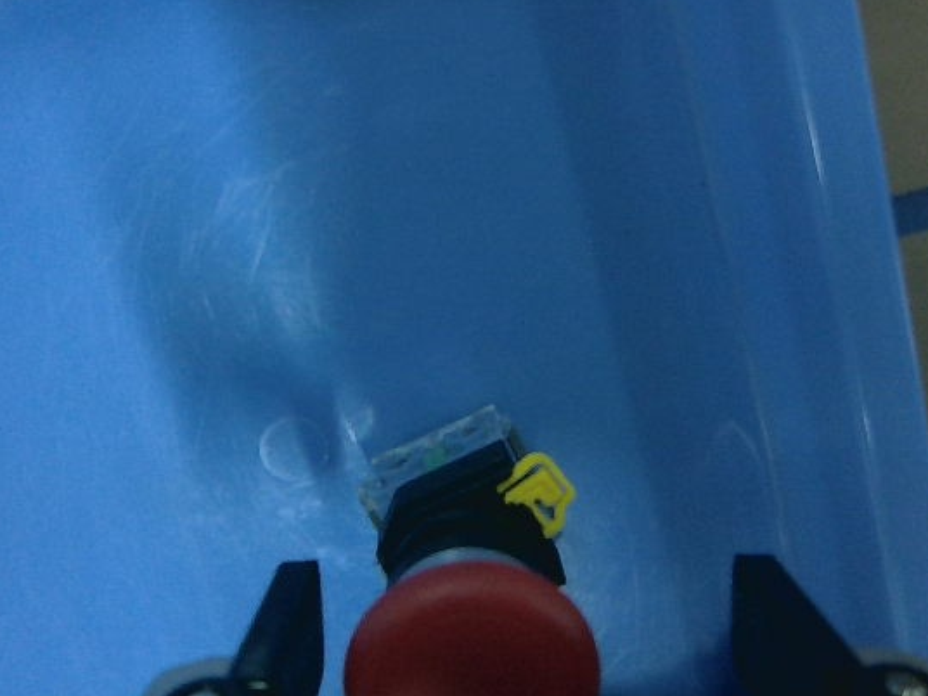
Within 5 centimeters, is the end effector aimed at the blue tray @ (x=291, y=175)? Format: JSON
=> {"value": false}
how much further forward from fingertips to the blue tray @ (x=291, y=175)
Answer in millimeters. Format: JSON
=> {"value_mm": 23}
